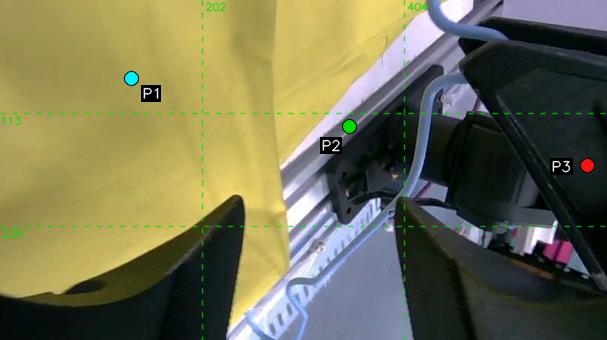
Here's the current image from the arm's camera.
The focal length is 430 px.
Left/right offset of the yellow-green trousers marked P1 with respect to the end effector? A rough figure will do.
0.07 m to the left.
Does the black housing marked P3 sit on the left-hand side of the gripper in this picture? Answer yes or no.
No.
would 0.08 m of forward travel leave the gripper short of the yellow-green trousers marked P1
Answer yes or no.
No.
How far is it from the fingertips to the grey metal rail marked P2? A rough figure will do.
0.21 m.
